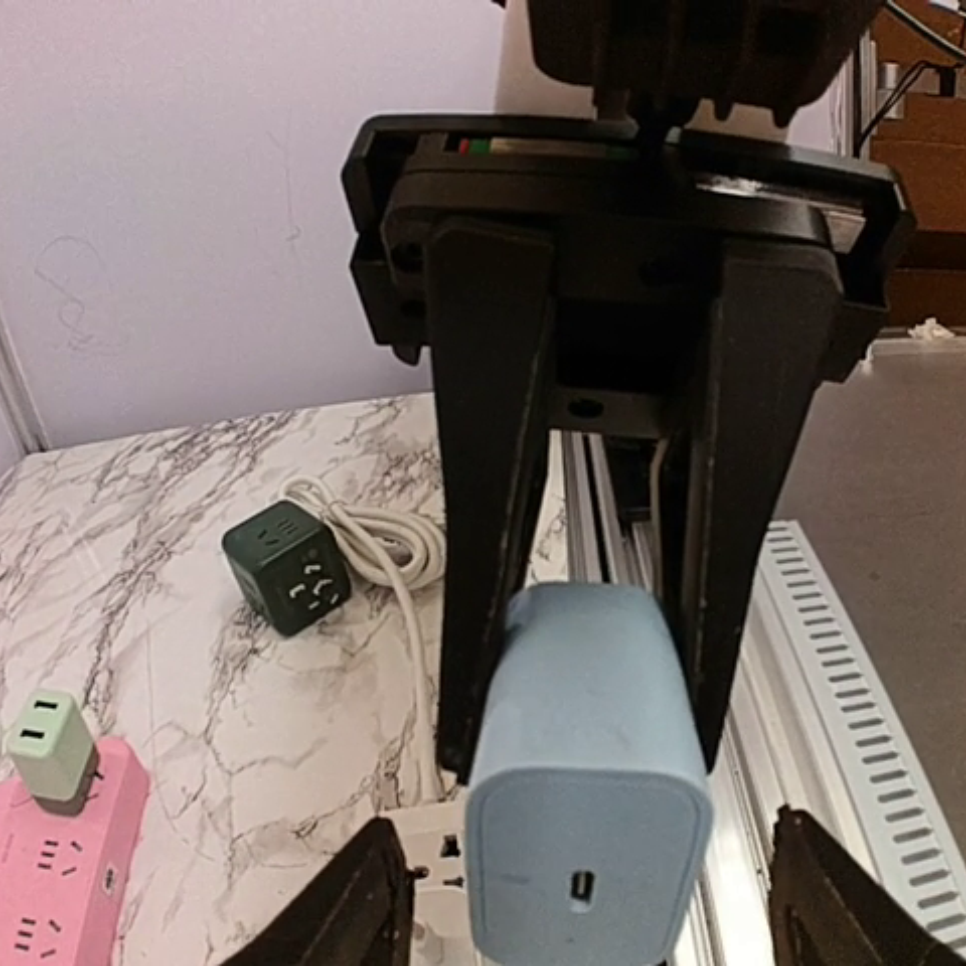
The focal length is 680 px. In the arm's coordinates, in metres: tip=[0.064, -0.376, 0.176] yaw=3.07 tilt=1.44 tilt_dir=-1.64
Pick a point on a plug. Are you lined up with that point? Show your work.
Plug: pixel (590, 787)
Spot straight below the gripper: (588, 851)
Gap right in the image ≈ 0.003 m
Gap up in the image ≈ -0.011 m (measured in the arm's xy plane; from this camera angle, the point appears above the landing spot)
Image right, in the arm's axes = (cos(yaw), sin(yaw)) = (cos(3.07), sin(3.07)) = (-0.997, 0.072)
Image up, in the arm's axes = (-sin(yaw), cos(yaw)) = (-0.072, -0.997)
Move = gap right * image right + gap up * image up = 0.003 * (-0.997, 0.072) + (-0.011) * (-0.072, -0.997) = (-0.002, 0.011) m
Goal = tip + move = (0.064, -0.376) + (-0.002, 0.011) = (0.062, -0.365) m
Length of the move = sqrt((-0.002)^2 + 0.011^2) = 0.011 m
Lined up (within 0.02 m)? 0.011 < 0.02, so yes
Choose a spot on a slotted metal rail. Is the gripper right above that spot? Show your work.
Slotted metal rail: pixel (812, 665)
Spot straight below the gripper: (588, 851)
Gap right in the image ≈ 0.106 m
Gap up in the image ≈ 0.186 m
Image right, in the arm's axes = (cos(yaw), sin(yaw)) = (cos(3.07), sin(3.07)) = (-0.997, 0.072)
Image up, in the arm's axes = (-sin(yaw), cos(yaw)) = (-0.072, -0.997)
Move = gap right * image right + gap up * image up = 0.106 * (-0.997, 0.072) + 0.186 * (-0.072, -0.997) = (-0.119, -0.178) m
Goal = tip + move = (0.064, -0.376) + (-0.119, -0.178) = (-0.055, -0.554) m
Length of the move = sqrt((-0.119)^2 + (-0.178)^2) = 0.214 m
Lined up (within 0.02 m)? 0.214 >= 0.02, so no
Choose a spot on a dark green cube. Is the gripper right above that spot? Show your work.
Dark green cube: pixel (288, 568)
Spot straight below the gripper: (588, 851)
Gap right in the image ≈ -0.180 m
Gap up in the image ≈ 0.240 m
Image right, in the arm's axes = (cos(yaw), sin(yaw)) = (cos(3.07), sin(3.07)) = (-0.997, 0.072)
Image up, in the arm's axes = (-sin(yaw), cos(yaw)) = (-0.072, -0.997)
Move = gap right * image right + gap up * image up = -0.180 * (-0.997, 0.072) + 0.240 * (-0.072, -0.997) = (0.162, -0.252) m
Goal = tip + move = (0.064, -0.376) + (0.162, -0.252) = (0.226, -0.628) m
Length of the move = sqrt(0.162^2 + (-0.252)^2) = 0.300 m
Lined up (within 0.02 m)? 0.300 >= 0.02, so no
